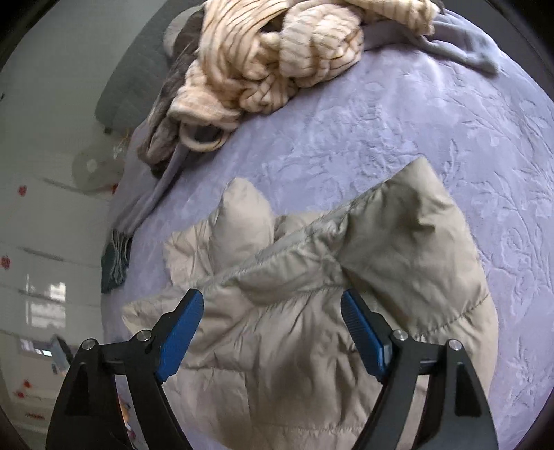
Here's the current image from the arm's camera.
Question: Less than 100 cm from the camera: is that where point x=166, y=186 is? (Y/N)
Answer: Y.

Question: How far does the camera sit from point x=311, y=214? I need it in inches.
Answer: 9.0 in.

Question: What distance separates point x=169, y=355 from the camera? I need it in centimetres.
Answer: 7.0 cm.

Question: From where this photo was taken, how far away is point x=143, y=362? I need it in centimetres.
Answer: 5.8 cm.

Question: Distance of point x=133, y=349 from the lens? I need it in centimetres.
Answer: 6.4 cm.

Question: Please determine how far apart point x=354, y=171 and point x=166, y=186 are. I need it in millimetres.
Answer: 515 mm.

